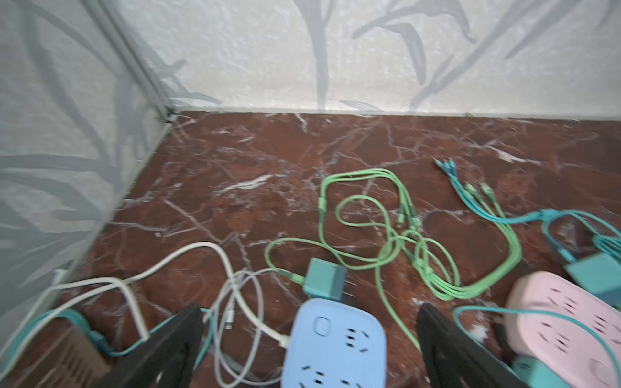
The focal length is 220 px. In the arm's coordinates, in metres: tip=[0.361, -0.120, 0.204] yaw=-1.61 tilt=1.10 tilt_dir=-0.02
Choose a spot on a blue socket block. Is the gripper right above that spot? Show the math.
Blue socket block: pixel (332, 343)
Where the gripper would land: (313, 345)
Gap right in the image ≈ 0.020 m
Gap up in the image ≈ 0.002 m
Image right, in the arm's axes = (cos(yaw), sin(yaw)) = (cos(-1.61), sin(-1.61)) = (-0.039, -0.999)
Image up, in the arm's axes = (-sin(yaw), cos(yaw)) = (0.999, -0.039)
Move = gap right × image right + gap up × image up = 0.020 × (-0.039, -0.999) + 0.002 × (0.999, -0.039) = (0.001, -0.020) m
Target = tip + move = (0.361, -0.120) + (0.001, -0.020) = (0.362, -0.140) m
Distance to move = √(0.001² + (-0.020)²) = 0.02002 m
Lined up (within 0.02 m)? 0.02002 ≥ 0.02, so no
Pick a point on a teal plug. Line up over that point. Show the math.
Teal plug: pixel (324, 278)
Where the gripper would land: (313, 345)
Gap right in the image ≈ 0.014 m
Gap up in the image ≈ 0.065 m
Image right, in the arm's axes = (cos(yaw), sin(yaw)) = (cos(-1.61), sin(-1.61)) = (-0.039, -0.999)
Image up, in the arm's axes = (-sin(yaw), cos(yaw)) = (0.999, -0.039)
Move = gap right × image right + gap up × image up = 0.014 × (-0.039, -0.999) + 0.065 × (0.999, -0.039) = (0.064, -0.017) m
Target = tip + move = (0.361, -0.120) + (0.064, -0.017) = (0.425, -0.137) m
Distance to move = √(0.064² + (-0.017)²) = 0.066 m
Lined up to begin with (within 0.02 m)? 0.066 ≥ 0.02, so no
